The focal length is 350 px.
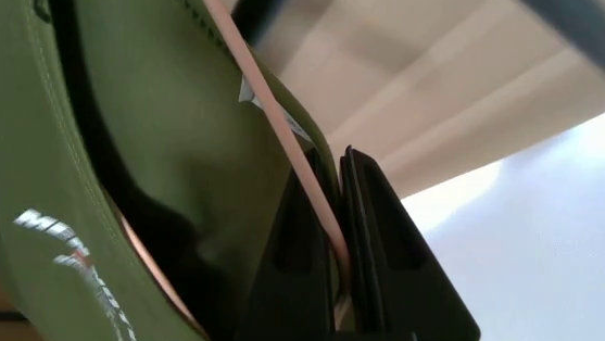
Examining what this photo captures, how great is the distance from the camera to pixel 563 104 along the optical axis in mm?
646

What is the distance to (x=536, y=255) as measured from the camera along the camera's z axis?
71.4 cm

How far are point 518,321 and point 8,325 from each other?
1.085 meters

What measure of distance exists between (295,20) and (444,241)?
0.650m

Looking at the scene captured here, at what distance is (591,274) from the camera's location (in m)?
0.632

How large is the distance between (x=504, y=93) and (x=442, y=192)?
34.3 centimetres

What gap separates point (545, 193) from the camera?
717mm

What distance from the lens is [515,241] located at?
2.474ft

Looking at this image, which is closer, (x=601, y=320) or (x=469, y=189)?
(x=601, y=320)

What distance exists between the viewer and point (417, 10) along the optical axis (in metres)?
0.543

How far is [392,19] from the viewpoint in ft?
1.847

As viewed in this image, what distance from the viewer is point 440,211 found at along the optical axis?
36.32 inches

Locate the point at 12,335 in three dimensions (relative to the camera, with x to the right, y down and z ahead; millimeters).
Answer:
(-621, 352, 760)

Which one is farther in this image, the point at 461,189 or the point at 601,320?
the point at 461,189

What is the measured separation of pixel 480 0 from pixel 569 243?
1.603 ft

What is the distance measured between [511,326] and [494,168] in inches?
13.48

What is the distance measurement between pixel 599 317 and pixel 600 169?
0.264m

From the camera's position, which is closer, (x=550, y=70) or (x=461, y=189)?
(x=550, y=70)

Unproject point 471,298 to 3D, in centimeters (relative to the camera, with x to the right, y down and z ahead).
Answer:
(39.6, 29.8, 81.6)

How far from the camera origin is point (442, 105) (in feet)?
2.327

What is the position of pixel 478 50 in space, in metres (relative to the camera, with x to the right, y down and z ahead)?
(0.290, -0.198, 0.583)
